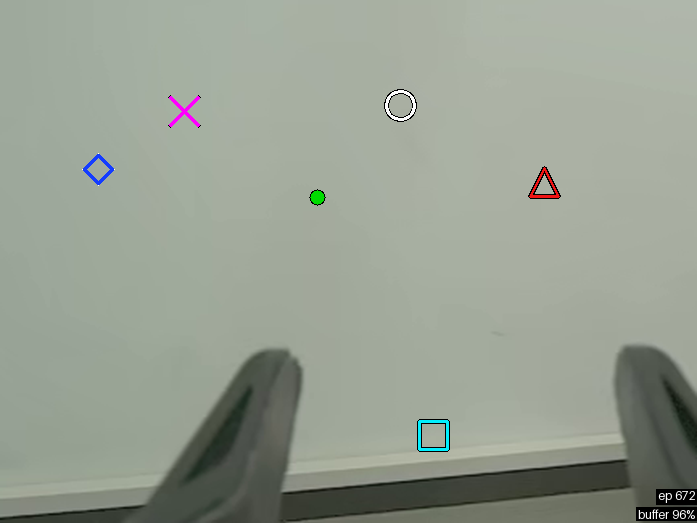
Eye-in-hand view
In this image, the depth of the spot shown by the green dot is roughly 0.63 m.
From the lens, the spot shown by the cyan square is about 0.74 m away.
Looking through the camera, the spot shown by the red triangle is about 0.63 m away.
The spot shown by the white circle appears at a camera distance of 0.60 m.
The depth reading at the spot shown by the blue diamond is 0.61 m.
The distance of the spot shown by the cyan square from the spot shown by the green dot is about 0.27 m.
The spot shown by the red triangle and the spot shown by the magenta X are 0.28 m apart.
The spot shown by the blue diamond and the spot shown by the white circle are 0.23 m apart.
